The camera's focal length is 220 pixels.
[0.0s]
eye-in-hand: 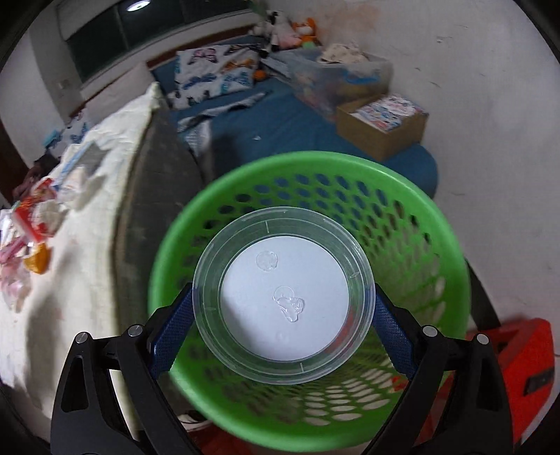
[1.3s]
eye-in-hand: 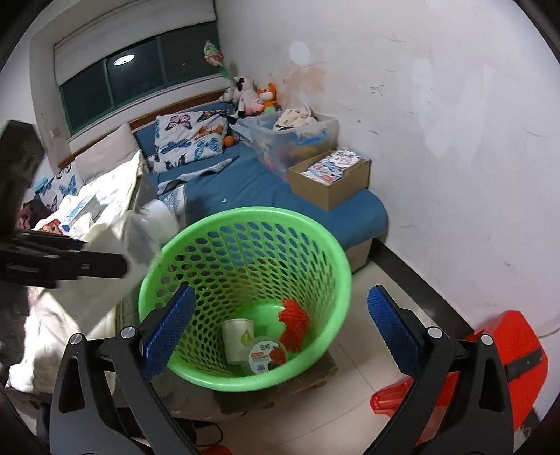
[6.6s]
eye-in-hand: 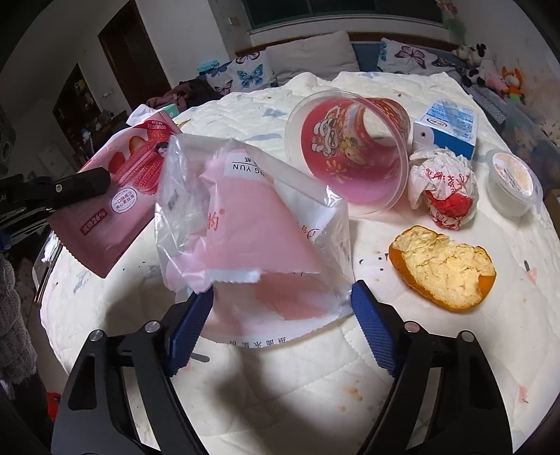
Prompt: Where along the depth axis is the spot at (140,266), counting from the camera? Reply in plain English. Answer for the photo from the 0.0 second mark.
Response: Relative to the camera, the spot at (140,266) sits at a depth of 17.3 cm.

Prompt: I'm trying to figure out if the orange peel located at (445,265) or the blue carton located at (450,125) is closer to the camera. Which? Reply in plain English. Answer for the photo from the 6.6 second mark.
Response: Of the two, the orange peel located at (445,265) and the blue carton located at (450,125), the one nearest the camera is the orange peel.

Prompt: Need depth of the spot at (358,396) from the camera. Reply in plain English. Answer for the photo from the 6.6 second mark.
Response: Measured from the camera, the spot at (358,396) is 8.1 cm away.

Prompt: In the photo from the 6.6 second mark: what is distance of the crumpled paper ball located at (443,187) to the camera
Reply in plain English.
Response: The crumpled paper ball located at (443,187) is at a depth of 10.7 cm.

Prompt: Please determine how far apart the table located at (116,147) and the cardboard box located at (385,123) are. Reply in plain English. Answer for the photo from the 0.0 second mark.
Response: The distance from the table located at (116,147) to the cardboard box located at (385,123) is 71.0 cm.

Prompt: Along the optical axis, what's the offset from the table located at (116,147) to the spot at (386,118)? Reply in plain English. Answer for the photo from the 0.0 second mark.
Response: Depth-wise, the spot at (386,118) exceeds the table located at (116,147) by 30.6 cm.

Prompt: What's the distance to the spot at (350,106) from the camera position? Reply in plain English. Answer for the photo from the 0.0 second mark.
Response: The spot at (350,106) appears at a camera distance of 63.1 cm.

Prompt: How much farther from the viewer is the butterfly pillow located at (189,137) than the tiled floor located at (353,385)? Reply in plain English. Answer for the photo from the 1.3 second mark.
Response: The camera's distance to the butterfly pillow located at (189,137) is greater than its distance to the tiled floor located at (353,385) by 82.6 cm.

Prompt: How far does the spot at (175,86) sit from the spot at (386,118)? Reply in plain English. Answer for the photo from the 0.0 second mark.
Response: The actual distance between the spot at (386,118) and the spot at (175,86) is close to 142.0 cm.

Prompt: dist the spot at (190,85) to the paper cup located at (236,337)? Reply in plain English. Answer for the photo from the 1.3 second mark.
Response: Measured point to point, the spot at (190,85) and the paper cup located at (236,337) are 245.8 cm apart.

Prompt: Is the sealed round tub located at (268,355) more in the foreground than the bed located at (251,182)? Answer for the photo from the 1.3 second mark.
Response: Yes.

